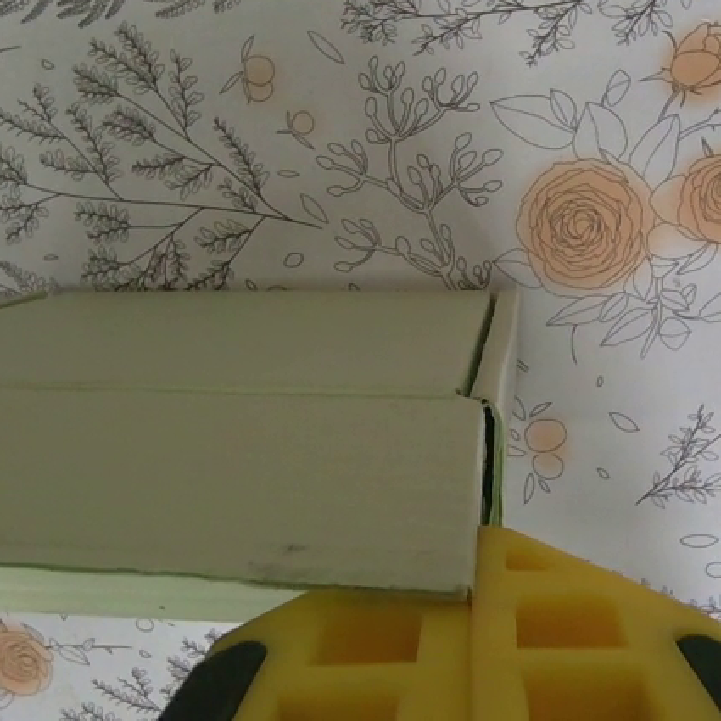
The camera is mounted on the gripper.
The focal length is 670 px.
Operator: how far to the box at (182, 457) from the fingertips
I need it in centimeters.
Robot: 4.7 centimeters
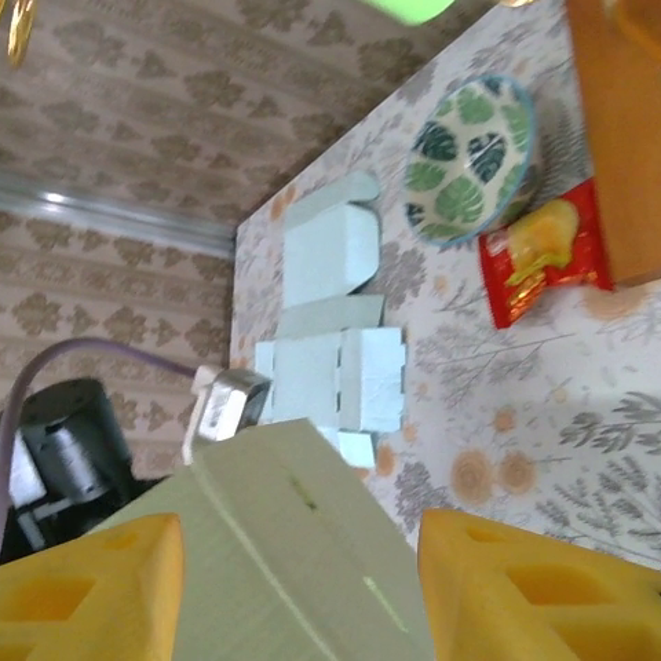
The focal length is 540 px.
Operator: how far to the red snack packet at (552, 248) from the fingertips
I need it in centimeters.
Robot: 31.4 centimeters
